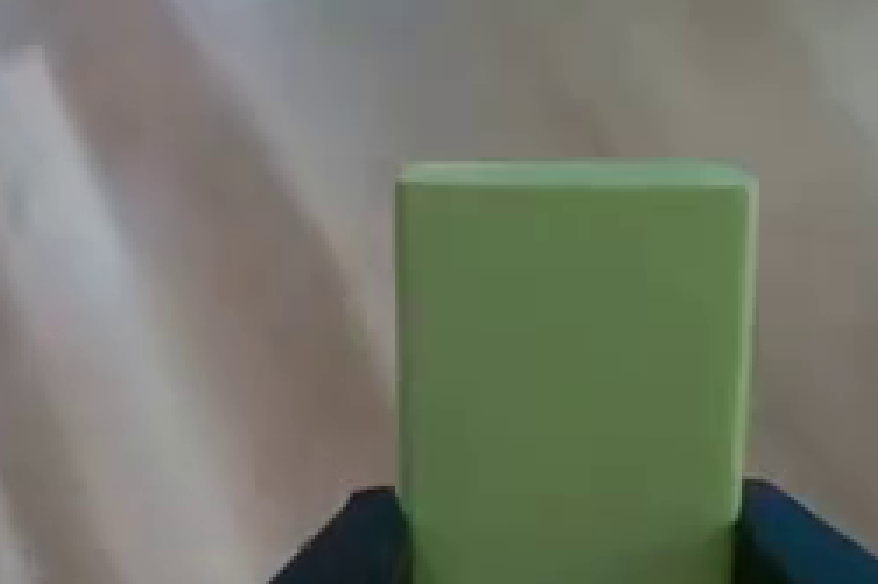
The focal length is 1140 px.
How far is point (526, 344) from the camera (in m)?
0.093
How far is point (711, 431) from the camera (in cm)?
9.4
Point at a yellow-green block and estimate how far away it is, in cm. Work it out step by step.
Pixel: (575, 264)
Edge pixels: (404, 493), (736, 493)
Size in pixels = 736 − 404 = 332 px
Real size ≈ 2.8 cm
Depth = focal length × real size ÷ size in pixels = 1140 × 2.8 ÷ 332 = 9.6 cm
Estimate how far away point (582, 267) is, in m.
0.092
